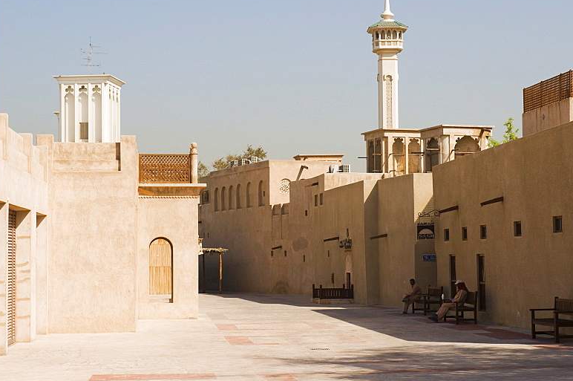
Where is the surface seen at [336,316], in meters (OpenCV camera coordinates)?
(1.62, 4.08, 27.98)

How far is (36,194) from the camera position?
66.8 feet

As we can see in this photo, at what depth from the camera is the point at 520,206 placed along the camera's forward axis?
2216 cm

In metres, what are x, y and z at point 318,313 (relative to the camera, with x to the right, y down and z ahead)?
(1.08, 4.21, 29.61)

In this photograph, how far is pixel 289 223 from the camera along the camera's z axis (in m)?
50.6

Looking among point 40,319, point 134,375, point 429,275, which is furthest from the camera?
point 429,275

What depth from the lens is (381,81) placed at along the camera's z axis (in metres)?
74.0

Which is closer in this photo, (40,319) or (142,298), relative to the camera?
(40,319)

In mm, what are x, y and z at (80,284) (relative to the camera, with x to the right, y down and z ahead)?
(-5266, 2410, 22091)

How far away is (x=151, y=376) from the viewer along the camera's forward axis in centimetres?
1387

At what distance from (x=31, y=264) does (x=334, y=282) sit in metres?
22.8

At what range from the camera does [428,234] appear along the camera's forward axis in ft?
97.8

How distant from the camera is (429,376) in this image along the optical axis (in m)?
13.5

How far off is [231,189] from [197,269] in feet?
111

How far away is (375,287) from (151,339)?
16801 mm

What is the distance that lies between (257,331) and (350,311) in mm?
8420

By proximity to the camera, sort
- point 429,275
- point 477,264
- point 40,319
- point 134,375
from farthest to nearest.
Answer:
1. point 429,275
2. point 477,264
3. point 40,319
4. point 134,375

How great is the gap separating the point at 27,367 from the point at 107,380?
247 cm

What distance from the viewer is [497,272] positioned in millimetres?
23848

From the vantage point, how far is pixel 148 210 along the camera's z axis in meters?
26.4

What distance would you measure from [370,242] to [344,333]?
14057mm

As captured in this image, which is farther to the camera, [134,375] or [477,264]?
[477,264]

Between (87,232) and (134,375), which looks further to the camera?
(87,232)
